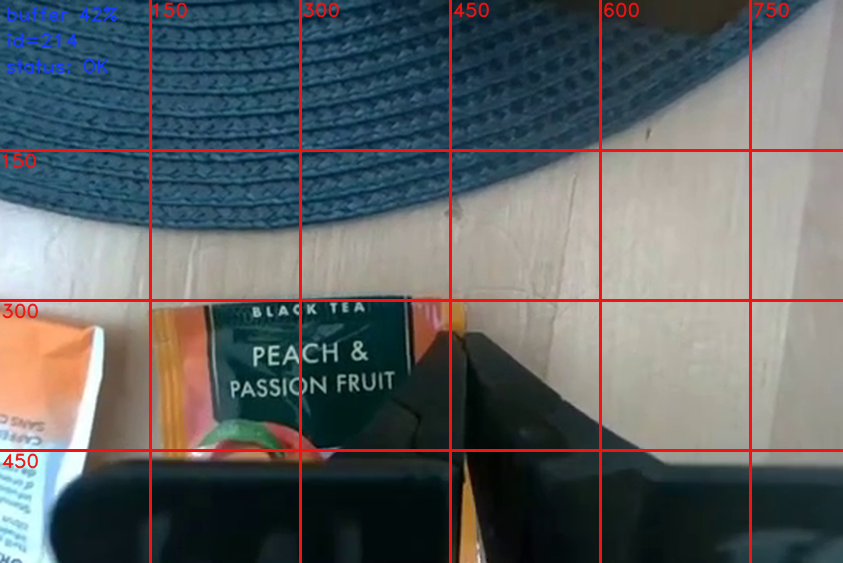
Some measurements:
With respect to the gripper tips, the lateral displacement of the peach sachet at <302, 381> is 0.03 metres left.
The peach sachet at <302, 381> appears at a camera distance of 0.10 metres.
